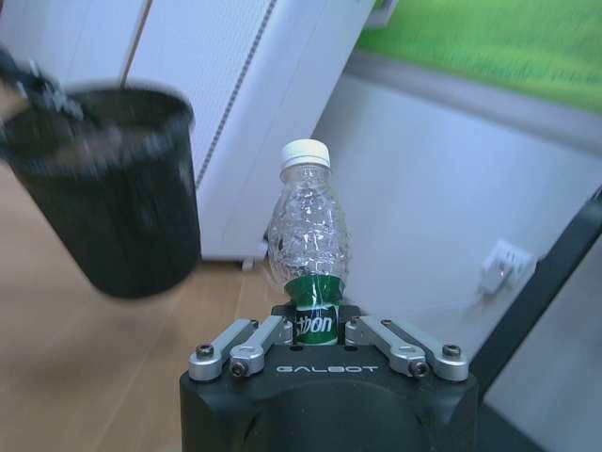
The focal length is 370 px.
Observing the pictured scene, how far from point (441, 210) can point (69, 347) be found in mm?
903

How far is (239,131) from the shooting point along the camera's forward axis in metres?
0.852

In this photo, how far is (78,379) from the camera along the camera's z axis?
1.762 feet

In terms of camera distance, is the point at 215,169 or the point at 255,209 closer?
the point at 215,169

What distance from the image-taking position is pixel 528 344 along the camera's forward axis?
2.804ft

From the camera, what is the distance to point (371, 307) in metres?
1.104

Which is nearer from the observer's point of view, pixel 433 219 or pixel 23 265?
pixel 23 265

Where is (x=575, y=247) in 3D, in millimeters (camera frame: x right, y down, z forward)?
(471, 30, 617)

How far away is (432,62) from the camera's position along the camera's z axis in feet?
3.473

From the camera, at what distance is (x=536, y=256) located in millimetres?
861

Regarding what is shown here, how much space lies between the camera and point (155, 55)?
3.433ft

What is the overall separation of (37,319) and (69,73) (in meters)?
1.175

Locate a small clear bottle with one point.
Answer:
(307,227)

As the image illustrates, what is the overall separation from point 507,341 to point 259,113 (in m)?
0.690

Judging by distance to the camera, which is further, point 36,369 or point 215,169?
point 215,169

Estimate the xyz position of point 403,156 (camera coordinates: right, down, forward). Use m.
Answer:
(0.317, -0.214, 1.087)

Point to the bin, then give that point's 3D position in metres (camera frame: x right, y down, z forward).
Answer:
[113,188], at (-0.188, -0.042, 0.377)

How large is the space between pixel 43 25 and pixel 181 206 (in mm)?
1730

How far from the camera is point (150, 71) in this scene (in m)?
1.053
